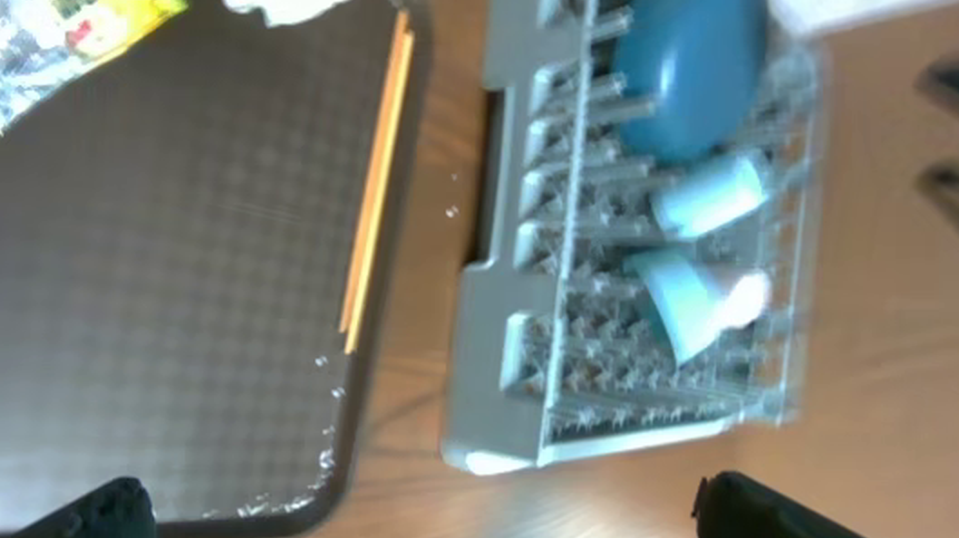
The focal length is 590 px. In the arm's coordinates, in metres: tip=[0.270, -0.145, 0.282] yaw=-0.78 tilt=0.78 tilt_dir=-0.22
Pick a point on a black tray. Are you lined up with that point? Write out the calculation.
Black tray: pixel (93, 270)
Going straight down, the gripper lands at: (72, 326)
Error right in the image ~ 0.011 m
Error up in the image ~ 0.030 m
Image right, in the arm's axes = (cos(yaw), sin(yaw)) = (cos(-0.78), sin(-0.78)) = (0.711, -0.703)
Image up, in the arm's axes = (-sin(yaw), cos(yaw)) = (0.703, 0.711)
Move = error right * image right + error up * image up = 0.011 * (0.711, -0.703) + 0.030 * (0.703, 0.711) = (0.029, 0.014) m
Target = tip + move = (0.270, -0.145) + (0.029, 0.014) = (0.299, -0.131) m
Length of the move = sqrt(0.029**2 + 0.014**2) = 0.032 m
Lined up (within 0.02 m)? 0.032 >= 0.02, so no
